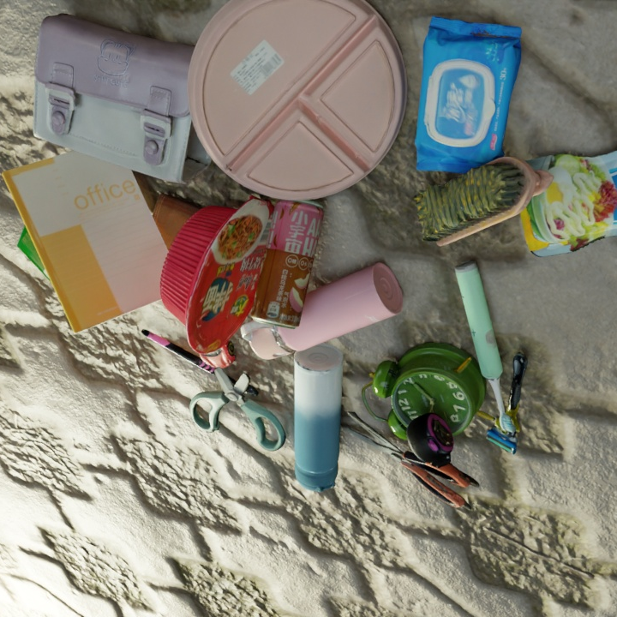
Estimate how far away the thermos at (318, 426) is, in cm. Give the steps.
Edges: (318, 344), (318, 491)
Real span across the line of sight ≈ 19.8 cm
Span in pixels = 491 − 344 = 147 px
Focal length ≈ 790 px
Distance from the camera = focal length × real span / span in pixels = 790 × 19.8 / 147 = 106.4 cm
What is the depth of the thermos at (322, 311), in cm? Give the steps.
Edges: (249, 347), (399, 283)
Real span across the line of sight ≈ 19.8 cm
Span in pixels = √((399 − 249)² + (347 − 283)²) = 163 px
Distance from the camera = focal length × real span / span in pixels = 790 × 19.8 / 163 = 96.0 cm
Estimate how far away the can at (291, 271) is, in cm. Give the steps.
Edges: (301, 201), (274, 325)
Real span across the line of sight ≈ 14.6 cm
Span in pixels = √((301 − 274)² + (325 − 201)²) = 127 px
Distance from the camera = focal length × real span / span in pixels = 790 × 14.6 / 127 = 90.8 cm
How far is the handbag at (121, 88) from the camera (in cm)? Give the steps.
Edges: (34, 99), (187, 99)
Real span across the line of sight ≈ 17.3 cm
Span in pixels = 187 − 34 = 153 px
Distance from the camera = focal length × real span / span in pixels = 790 × 17.3 / 153 = 89.3 cm
